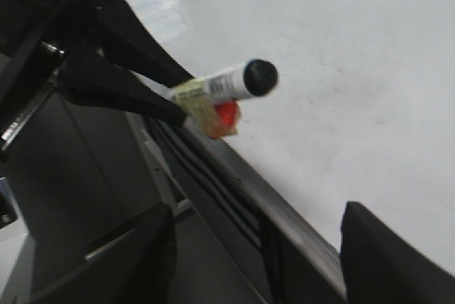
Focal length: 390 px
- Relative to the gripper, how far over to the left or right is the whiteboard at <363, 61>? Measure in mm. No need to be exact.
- 73 millimetres to the right
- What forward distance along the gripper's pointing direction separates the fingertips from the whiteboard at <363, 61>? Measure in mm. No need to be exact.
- roughly 175 millimetres
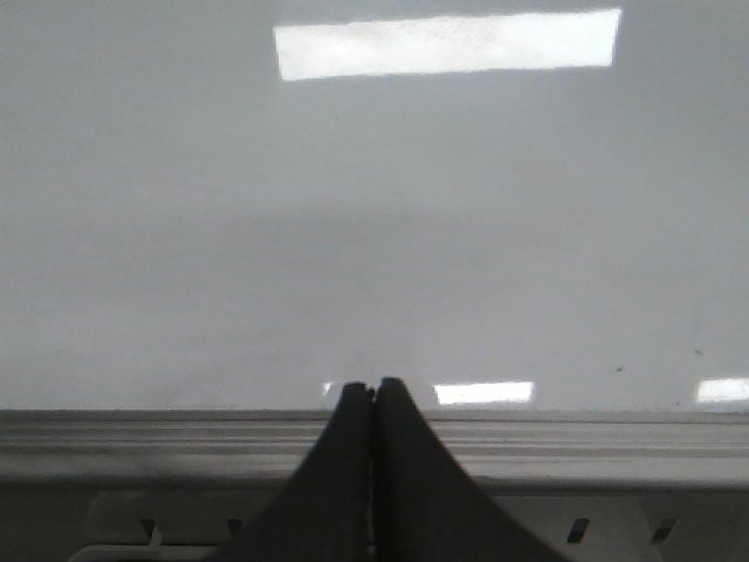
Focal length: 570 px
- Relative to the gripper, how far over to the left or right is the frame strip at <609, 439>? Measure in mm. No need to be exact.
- 64 millimetres to the right
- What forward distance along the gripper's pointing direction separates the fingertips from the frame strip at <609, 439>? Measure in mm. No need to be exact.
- roughly 34 millimetres
